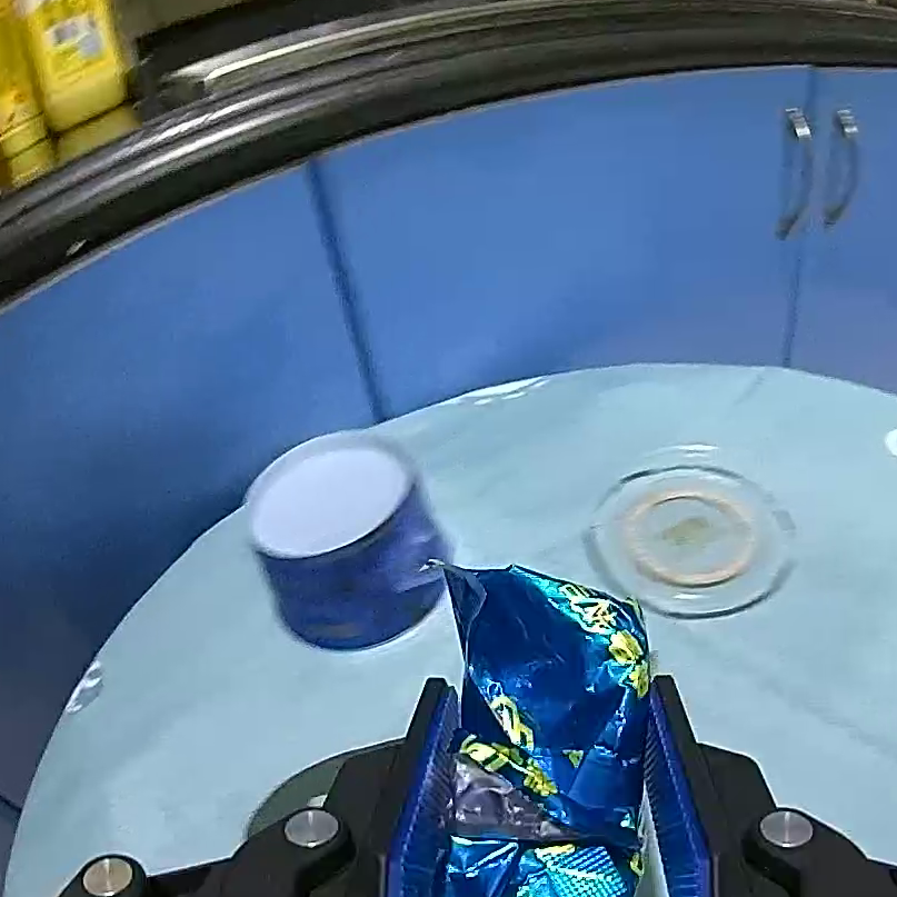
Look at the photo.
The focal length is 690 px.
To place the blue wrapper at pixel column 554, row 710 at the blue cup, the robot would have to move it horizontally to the left in the image.
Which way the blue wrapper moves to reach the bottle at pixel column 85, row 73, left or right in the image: left.
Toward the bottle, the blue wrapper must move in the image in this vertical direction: up.
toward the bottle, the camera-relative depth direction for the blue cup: farther
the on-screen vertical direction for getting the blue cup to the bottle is up
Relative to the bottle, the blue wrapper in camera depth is closer.
